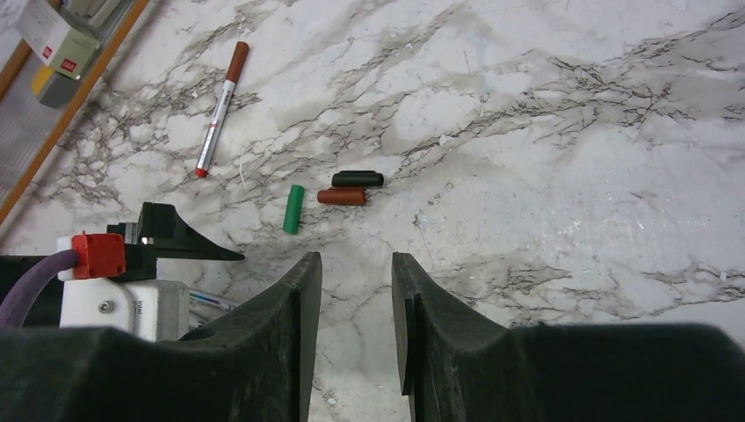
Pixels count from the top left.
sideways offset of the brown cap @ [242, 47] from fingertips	Left by 12.3 centimetres
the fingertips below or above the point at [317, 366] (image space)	Above
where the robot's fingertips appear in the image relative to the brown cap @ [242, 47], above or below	Below
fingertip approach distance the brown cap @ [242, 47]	29.0 centimetres
